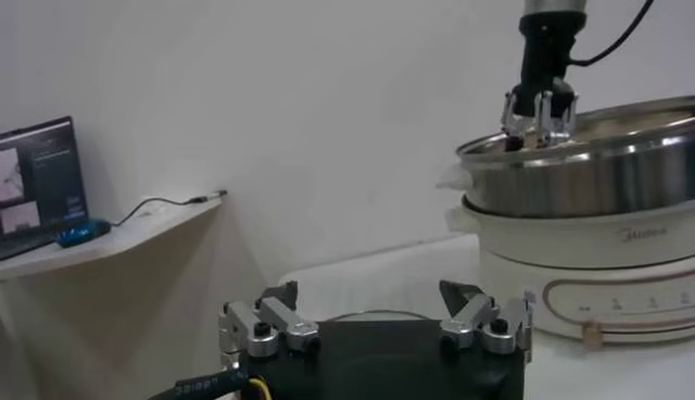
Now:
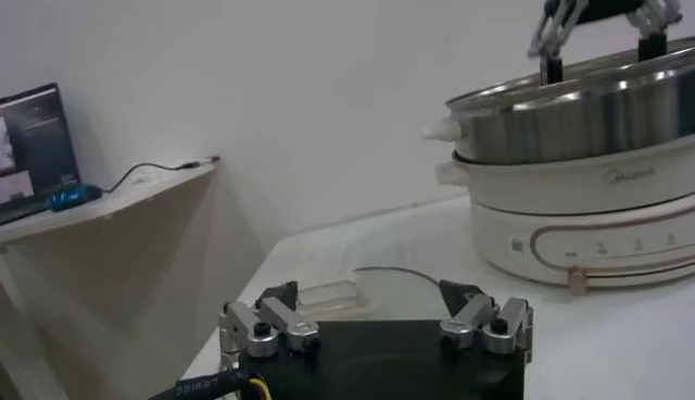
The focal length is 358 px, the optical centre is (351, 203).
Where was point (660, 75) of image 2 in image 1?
[668, 141]
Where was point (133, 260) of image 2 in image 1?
[134, 292]
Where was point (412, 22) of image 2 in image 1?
[419, 67]
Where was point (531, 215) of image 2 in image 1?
[544, 267]
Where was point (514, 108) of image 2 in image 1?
[524, 164]
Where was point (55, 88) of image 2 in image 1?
[69, 121]
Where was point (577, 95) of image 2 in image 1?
[586, 156]
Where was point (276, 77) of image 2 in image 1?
[286, 116]
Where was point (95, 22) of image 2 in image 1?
[112, 60]
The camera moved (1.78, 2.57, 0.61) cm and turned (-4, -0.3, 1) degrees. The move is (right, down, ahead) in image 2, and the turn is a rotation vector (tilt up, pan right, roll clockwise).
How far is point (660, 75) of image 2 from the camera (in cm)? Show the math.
In image 1: (668, 141)
Lens distortion: small
With the camera's turn undone = (668, 141) rotated by (4, 0.3, -1) degrees = (675, 109)
Parallax in y = 109 - 75 = 34 px
Pixels from centre = 109 - 203 = -94 px
Depth = (focal length * move down - pixels from centre * move ahead) / parallax = (358 * 2.57 - (-94) * 0.61) / 34 = (920.06 - (-57.34)) / 34 = 977.4 / 34 = 28.7 cm
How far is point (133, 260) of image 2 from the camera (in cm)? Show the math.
In image 1: (134, 292)
Lens distortion: small
With the camera's turn undone = (134, 292) rotated by (4, 0.3, -1) degrees = (141, 269)
Parallax in y = 269 - 260 = 9 px, too small to triangulate
Depth by eye ≈ 90.7 cm
